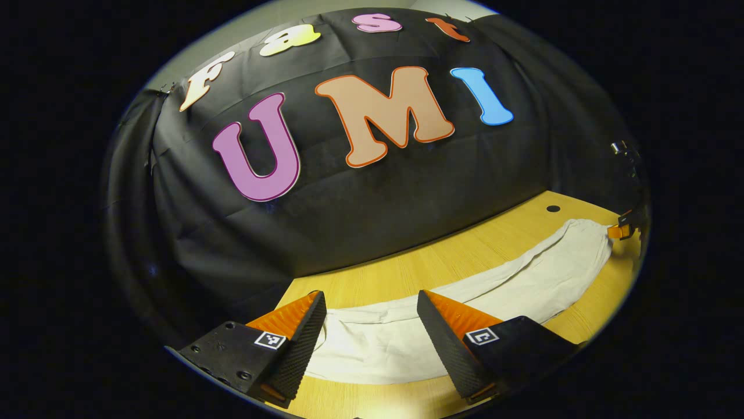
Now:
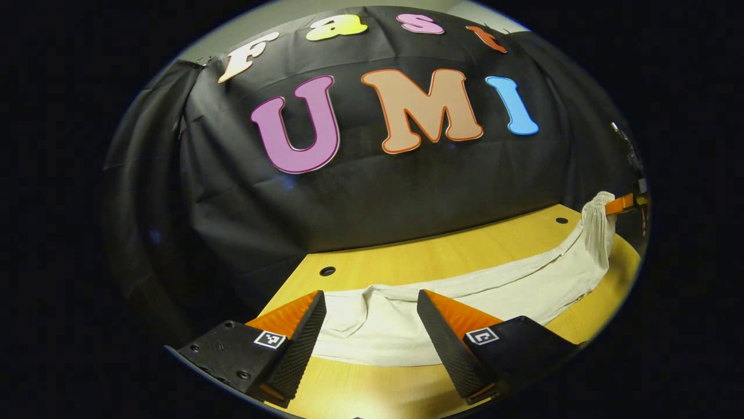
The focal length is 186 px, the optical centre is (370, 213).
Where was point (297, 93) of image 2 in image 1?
[251, 116]
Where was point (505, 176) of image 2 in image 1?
[485, 171]
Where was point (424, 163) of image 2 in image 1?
[394, 171]
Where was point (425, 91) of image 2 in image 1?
[386, 93]
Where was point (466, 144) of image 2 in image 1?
[438, 144]
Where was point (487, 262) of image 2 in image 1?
[479, 268]
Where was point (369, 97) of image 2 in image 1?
[326, 109]
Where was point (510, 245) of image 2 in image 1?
[502, 246]
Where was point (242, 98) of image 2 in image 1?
[203, 127]
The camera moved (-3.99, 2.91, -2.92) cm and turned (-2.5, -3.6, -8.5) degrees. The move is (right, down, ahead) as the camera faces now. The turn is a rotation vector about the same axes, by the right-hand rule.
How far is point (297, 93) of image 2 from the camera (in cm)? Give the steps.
In image 1: (251, 116)
Lens distortion: too large to triangulate
Depth: about 40.2 cm
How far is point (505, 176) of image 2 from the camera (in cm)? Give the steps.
In image 1: (485, 171)
Lens distortion: too large to triangulate
Depth: about 49.4 cm
